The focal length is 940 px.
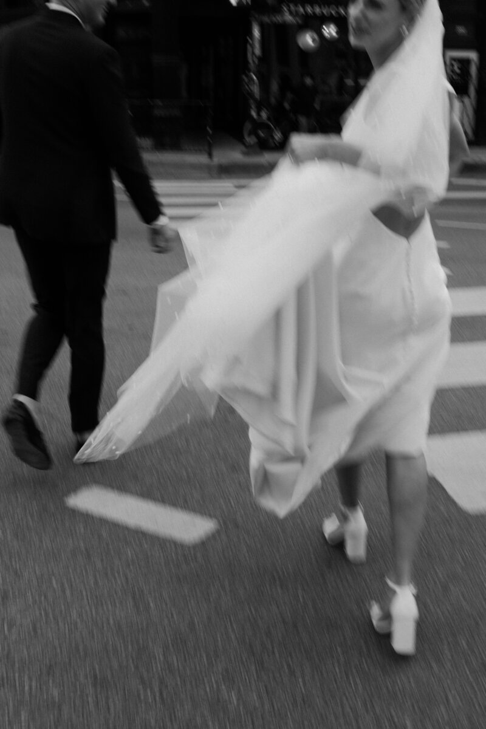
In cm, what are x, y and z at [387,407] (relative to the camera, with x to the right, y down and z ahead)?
(41, 12, 266)

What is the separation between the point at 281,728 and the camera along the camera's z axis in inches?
94.4

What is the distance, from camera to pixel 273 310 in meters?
2.46

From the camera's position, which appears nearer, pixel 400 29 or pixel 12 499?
pixel 400 29

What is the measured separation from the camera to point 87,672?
8.61 ft

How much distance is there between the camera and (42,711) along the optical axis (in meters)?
2.45

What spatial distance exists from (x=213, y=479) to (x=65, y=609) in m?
1.16

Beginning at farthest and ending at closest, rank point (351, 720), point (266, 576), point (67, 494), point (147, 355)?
point (147, 355), point (67, 494), point (266, 576), point (351, 720)

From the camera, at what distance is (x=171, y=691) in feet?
8.36

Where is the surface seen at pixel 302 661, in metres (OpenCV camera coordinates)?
(0.17, 0.85, 2.70)

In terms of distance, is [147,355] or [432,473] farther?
[147,355]

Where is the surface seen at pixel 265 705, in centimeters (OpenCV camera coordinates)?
(6, 90, 249)

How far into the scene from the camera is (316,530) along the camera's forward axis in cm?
352

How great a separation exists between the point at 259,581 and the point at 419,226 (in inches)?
51.3

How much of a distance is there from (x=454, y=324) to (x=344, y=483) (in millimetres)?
3737

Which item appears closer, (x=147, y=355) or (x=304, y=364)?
(x=304, y=364)

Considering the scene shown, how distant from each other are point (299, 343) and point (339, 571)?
1008 mm

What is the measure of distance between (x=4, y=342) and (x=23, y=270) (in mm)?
2353

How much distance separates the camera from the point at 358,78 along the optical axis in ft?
69.0

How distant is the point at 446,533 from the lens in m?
3.51

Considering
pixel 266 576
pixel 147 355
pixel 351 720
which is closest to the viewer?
pixel 351 720

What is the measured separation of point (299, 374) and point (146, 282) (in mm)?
5420

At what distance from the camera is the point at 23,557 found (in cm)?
327
